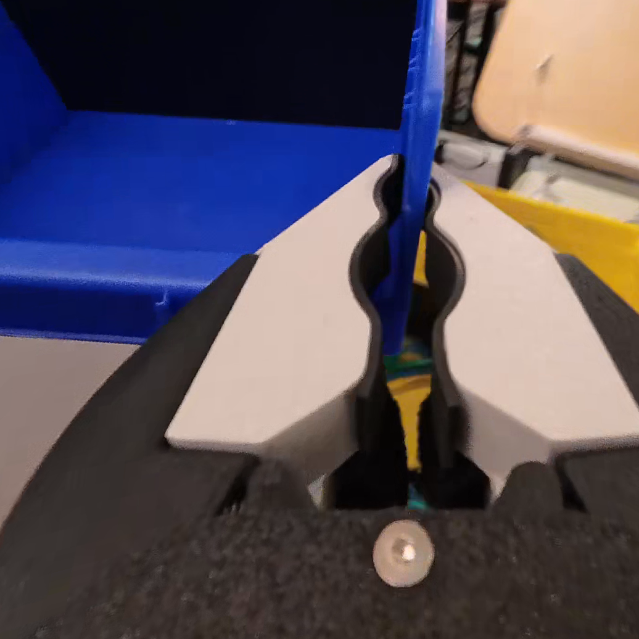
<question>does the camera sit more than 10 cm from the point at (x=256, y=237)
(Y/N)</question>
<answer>Y.</answer>
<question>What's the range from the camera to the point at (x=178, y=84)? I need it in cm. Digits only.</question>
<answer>24.9</answer>
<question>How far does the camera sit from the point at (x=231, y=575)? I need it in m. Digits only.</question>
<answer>0.057</answer>
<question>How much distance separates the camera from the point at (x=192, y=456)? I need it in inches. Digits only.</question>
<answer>2.8</answer>
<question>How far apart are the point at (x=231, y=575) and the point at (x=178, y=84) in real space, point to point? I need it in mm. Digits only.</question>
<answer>249</answer>
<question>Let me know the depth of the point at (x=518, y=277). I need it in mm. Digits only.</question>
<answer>85</answer>
